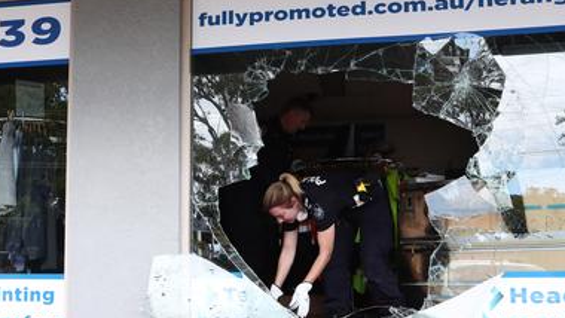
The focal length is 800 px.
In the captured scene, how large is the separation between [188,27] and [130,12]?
37cm

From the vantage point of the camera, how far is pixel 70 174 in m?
4.91

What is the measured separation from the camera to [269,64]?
16.4 feet

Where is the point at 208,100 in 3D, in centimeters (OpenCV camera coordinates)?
(-46, -37, 499)

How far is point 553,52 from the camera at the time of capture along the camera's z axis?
4.75 meters

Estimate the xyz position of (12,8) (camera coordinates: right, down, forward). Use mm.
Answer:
(-1783, -998, 5183)

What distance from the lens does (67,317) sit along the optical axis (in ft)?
15.8

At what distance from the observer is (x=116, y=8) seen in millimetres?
4919

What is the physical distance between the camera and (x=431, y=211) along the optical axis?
5.15 meters

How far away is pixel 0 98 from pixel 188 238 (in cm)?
174

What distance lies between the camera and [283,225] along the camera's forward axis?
5352 millimetres

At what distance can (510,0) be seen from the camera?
4.70 m

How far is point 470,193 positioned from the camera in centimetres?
489

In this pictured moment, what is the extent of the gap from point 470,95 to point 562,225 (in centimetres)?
91

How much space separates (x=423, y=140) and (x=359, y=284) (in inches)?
66.1

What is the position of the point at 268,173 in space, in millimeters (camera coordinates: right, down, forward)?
(-98, 96, 5446)

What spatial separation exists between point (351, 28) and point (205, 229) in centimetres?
150

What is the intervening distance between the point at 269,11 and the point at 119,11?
36.7 inches
